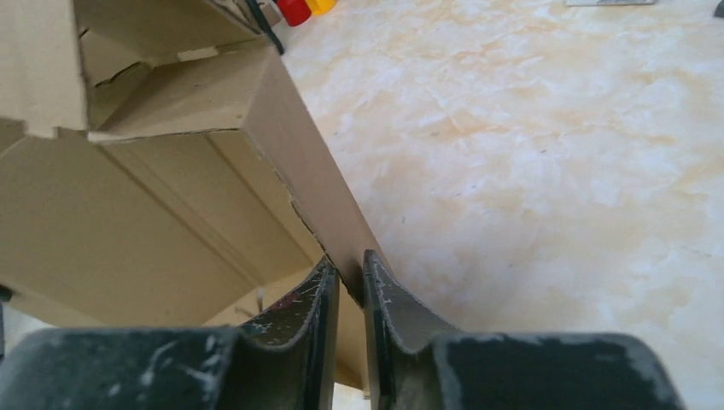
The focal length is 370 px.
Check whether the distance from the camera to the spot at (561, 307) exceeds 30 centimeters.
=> no
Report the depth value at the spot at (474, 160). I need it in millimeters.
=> 283
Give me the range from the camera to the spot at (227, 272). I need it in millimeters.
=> 259
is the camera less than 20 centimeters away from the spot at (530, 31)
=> no
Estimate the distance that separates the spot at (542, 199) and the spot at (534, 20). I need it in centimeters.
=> 19.5
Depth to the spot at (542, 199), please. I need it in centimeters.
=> 24.5
